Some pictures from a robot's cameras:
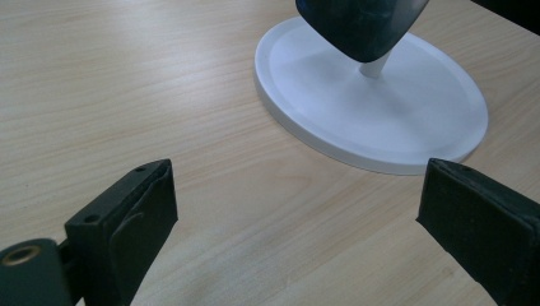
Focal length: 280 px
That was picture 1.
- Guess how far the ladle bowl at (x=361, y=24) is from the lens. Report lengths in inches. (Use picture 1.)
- The camera is 6.8 inches from the ladle bowl at (x=361, y=24).
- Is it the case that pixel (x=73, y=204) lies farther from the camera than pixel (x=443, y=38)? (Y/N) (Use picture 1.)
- N.
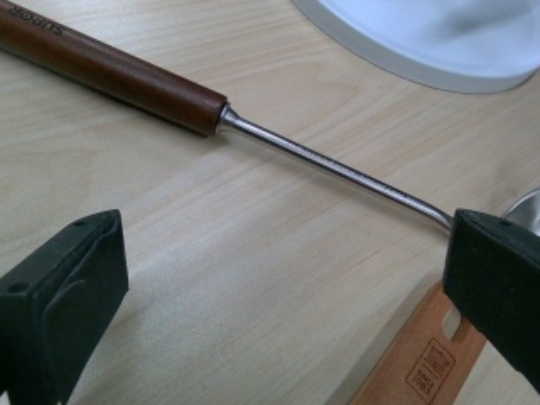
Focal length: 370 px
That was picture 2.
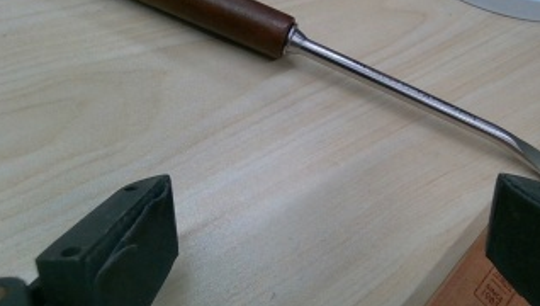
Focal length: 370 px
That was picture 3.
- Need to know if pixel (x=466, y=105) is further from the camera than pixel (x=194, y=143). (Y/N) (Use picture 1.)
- Y.
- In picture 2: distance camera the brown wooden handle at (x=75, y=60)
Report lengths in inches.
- Depth: 5.4 inches.
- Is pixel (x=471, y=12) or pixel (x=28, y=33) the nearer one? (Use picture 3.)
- Should be pixel (x=28, y=33).
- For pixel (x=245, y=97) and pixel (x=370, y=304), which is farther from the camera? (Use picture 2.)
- Pixel (x=245, y=97) is more distant.
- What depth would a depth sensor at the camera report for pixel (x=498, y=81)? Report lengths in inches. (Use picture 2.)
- Its depth is about 8.7 inches.
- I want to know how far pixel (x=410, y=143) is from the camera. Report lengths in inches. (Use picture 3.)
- 5.9 inches.
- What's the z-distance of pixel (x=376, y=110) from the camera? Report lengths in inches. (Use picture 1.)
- Pixel (x=376, y=110) sits about 8.7 inches away.
